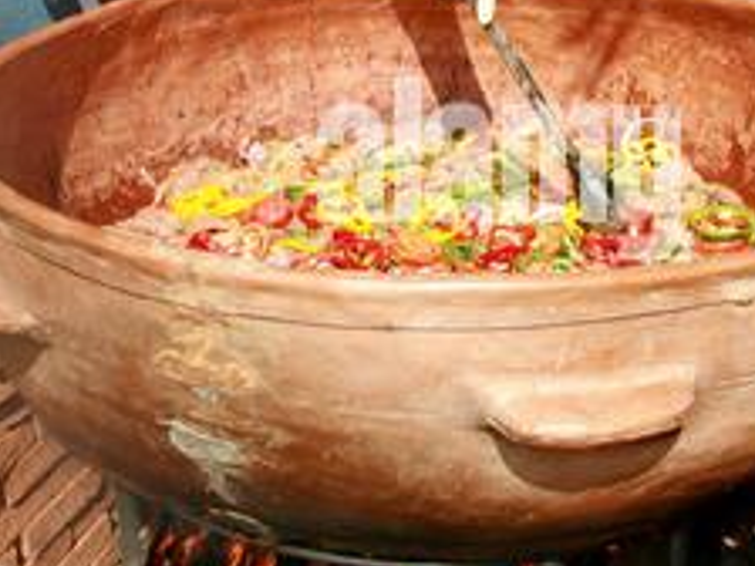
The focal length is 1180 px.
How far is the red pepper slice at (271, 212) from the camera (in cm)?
214.6
